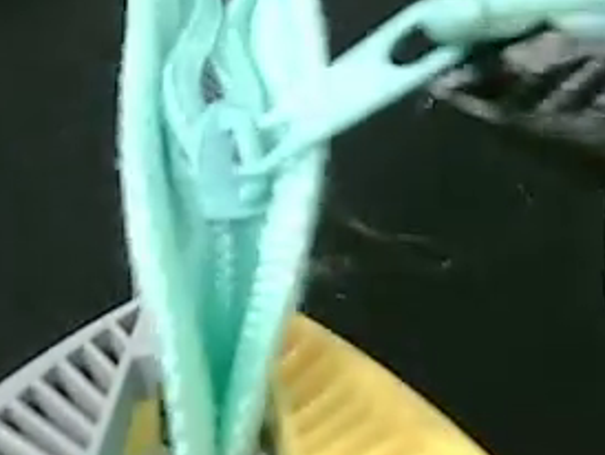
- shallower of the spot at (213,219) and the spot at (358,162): the spot at (213,219)
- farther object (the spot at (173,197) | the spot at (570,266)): the spot at (570,266)
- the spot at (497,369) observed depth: 0.344 m
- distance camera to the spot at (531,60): 0.105 m
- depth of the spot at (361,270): 0.375 m
